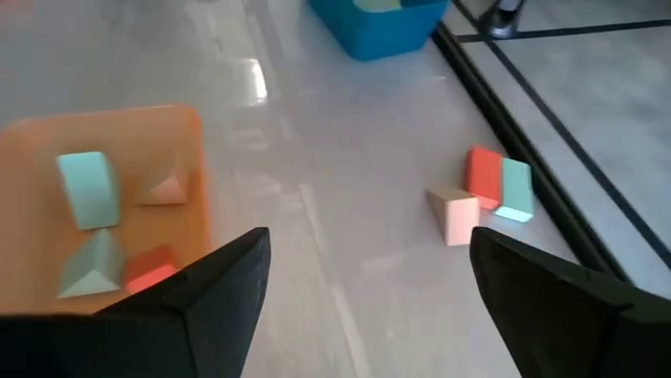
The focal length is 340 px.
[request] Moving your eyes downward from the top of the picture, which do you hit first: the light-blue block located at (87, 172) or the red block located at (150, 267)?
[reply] The light-blue block
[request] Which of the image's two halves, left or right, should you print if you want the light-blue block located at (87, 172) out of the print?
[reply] Right
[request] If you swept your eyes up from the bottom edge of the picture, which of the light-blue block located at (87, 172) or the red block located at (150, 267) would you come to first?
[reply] The red block
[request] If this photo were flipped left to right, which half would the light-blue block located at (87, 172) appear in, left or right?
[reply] Right
